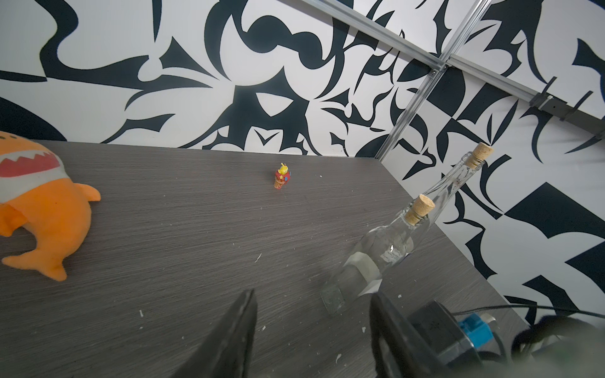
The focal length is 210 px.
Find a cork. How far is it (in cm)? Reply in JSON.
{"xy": [423, 205], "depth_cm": 26.8}
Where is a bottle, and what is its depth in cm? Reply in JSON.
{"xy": [379, 251], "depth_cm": 30.4}
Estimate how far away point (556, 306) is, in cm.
58.8
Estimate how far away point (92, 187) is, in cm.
37.5
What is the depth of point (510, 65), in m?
0.642
